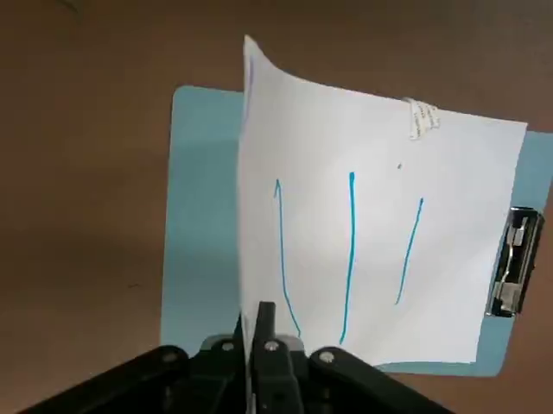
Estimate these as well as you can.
Compute the depth of the point at 400,168 in camera coordinates. (Unit: metres)

0.264 m

If you measured straight from the clip @ 515,262 to the point at 400,168 with a ruler, what would you get (metres)?

0.136 m

Looking at this photo, what's the depth of the clip @ 515,262 (metres)?

0.287 m

